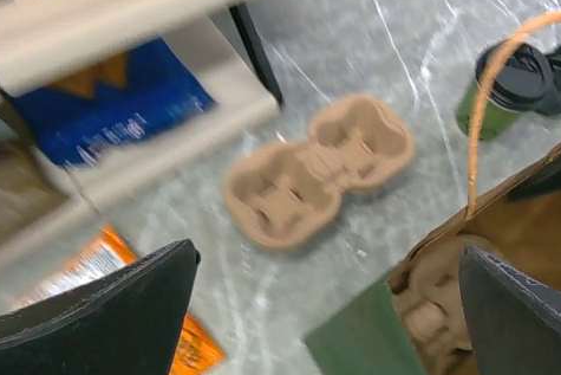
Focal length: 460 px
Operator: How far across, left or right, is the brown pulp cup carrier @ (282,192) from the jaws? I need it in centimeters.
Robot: left: 6.4
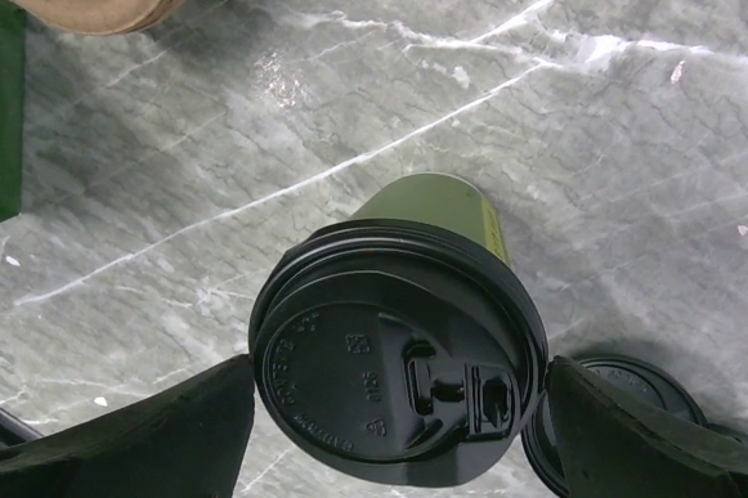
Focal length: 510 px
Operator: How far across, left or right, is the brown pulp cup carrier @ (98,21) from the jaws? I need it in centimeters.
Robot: left: 9.7
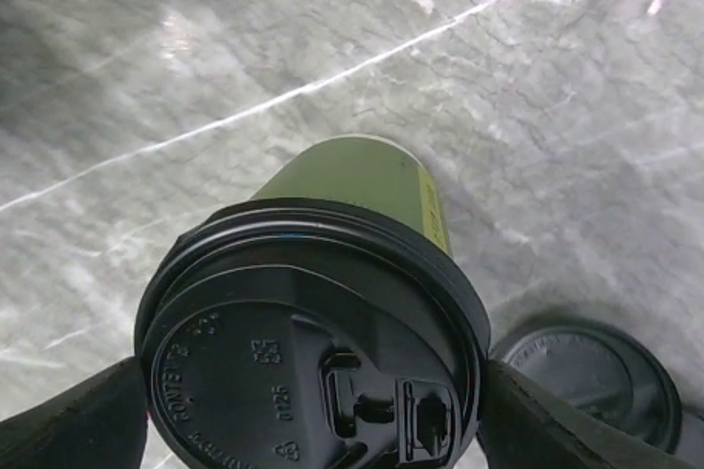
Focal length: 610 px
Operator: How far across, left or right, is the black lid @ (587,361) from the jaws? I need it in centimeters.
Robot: right: 12.3
